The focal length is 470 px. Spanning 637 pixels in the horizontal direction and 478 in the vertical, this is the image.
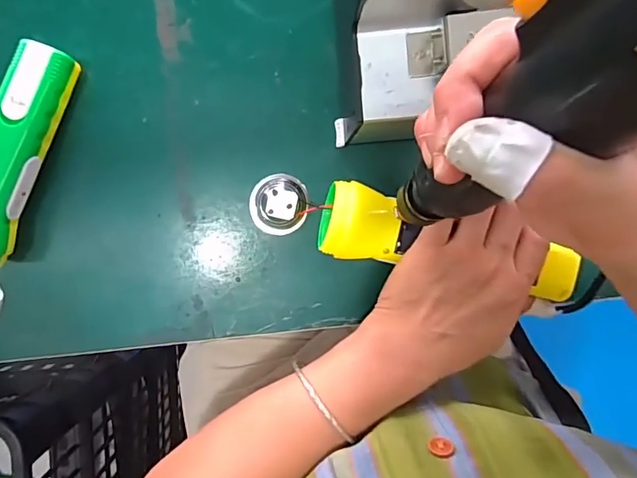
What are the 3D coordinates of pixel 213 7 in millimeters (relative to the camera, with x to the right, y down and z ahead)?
(-81, -177, 337)

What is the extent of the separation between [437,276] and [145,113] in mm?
239

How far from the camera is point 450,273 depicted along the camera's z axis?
29.6cm

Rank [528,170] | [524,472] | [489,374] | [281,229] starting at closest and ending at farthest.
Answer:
[528,170] < [524,472] < [281,229] < [489,374]

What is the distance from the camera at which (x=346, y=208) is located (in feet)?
0.985

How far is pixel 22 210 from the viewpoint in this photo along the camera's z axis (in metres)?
0.320

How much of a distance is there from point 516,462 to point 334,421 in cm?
9.3

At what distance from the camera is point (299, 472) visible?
0.282 meters

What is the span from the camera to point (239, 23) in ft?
1.114

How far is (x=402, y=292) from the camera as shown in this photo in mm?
303

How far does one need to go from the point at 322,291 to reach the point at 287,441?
105mm

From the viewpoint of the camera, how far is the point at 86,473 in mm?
567

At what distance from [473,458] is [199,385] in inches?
11.17

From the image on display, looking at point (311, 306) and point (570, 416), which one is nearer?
point (311, 306)

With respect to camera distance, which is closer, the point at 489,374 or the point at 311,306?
the point at 311,306

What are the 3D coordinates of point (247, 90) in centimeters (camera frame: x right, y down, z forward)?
(-5.6, -11.4, 34.4)

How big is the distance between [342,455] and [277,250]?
140 mm

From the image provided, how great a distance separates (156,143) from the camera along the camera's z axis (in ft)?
1.126

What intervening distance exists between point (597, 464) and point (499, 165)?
0.178m

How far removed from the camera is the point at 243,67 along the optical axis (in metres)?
0.342

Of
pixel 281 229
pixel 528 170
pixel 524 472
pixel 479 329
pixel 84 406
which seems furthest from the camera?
pixel 84 406

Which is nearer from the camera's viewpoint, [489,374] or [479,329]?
[479,329]

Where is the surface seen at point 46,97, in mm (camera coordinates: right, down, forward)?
(-193, -101, 301)
